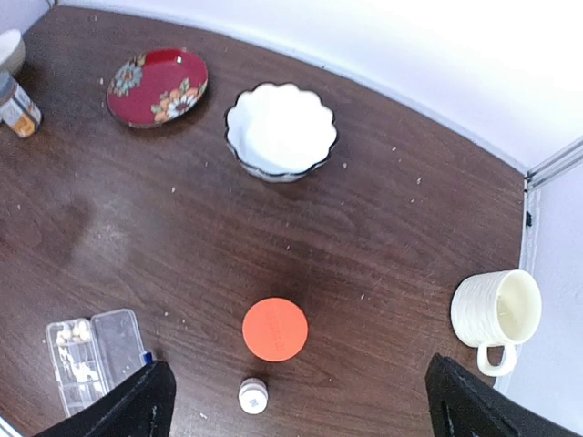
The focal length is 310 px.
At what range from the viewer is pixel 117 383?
281mm

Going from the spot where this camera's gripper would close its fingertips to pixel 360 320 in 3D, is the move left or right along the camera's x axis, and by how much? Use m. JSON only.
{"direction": "right", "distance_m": 0.074}

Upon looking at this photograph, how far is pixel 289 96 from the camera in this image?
1.286 ft

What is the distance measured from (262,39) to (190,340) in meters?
0.48

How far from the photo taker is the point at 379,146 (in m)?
0.43

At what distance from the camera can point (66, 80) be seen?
397 mm

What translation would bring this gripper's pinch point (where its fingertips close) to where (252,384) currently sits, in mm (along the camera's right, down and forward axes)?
(-45, 117, 188)

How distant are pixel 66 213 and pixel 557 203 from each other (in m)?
0.79

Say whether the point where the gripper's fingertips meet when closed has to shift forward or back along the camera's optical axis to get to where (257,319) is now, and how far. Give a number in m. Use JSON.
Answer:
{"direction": "forward", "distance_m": 0.140}

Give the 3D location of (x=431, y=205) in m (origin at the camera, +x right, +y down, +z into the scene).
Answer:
(0.192, -0.015, 0.411)

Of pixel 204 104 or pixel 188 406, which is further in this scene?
pixel 204 104

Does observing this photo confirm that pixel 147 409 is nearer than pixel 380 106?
Yes

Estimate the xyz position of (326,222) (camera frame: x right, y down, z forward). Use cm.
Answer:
(3.8, 0.8, 38.1)

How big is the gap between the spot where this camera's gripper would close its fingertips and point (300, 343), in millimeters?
145

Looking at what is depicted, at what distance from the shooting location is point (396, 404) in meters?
0.32

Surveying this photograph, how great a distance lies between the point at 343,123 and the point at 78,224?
39.3cm

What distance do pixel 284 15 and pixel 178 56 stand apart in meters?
0.18

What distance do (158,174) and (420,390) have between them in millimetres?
434

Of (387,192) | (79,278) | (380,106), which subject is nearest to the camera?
(79,278)

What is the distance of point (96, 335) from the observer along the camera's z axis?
0.958ft

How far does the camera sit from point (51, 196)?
336 millimetres

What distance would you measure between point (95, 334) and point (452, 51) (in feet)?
1.99

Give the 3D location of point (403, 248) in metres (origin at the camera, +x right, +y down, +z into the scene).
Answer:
(0.139, 0.042, 0.384)

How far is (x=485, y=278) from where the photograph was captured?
0.34 m

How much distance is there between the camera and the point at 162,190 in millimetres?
363

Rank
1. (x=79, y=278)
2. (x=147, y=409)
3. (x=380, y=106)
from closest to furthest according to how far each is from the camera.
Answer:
(x=147, y=409)
(x=79, y=278)
(x=380, y=106)

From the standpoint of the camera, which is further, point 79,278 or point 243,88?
point 243,88
